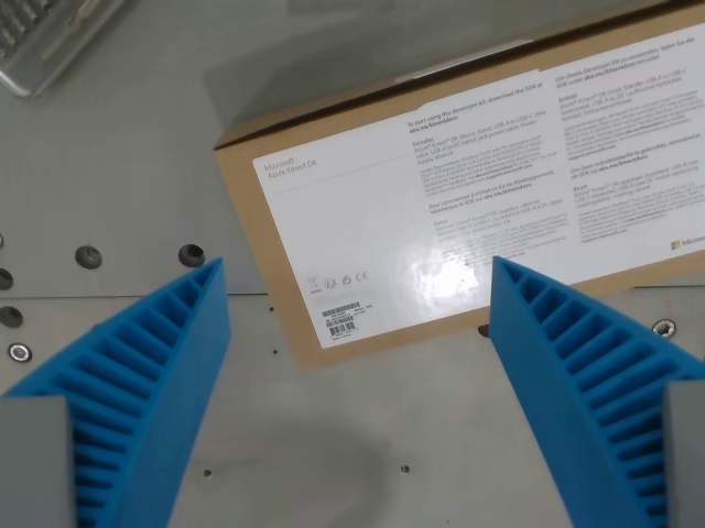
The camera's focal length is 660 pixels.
Between the surface at <295, 501> and the surface at <390, 294>, which is further from where the shot was taken?
Answer:
surface at <295, 501>
Do you think the surface at <308, 61> or the surface at <488, 479> is closer to the camera?
Answer:
surface at <308, 61>
How far is the surface at <447, 194> from me, looking through this camera in centimeters? Just the number.
Answer:
37.6
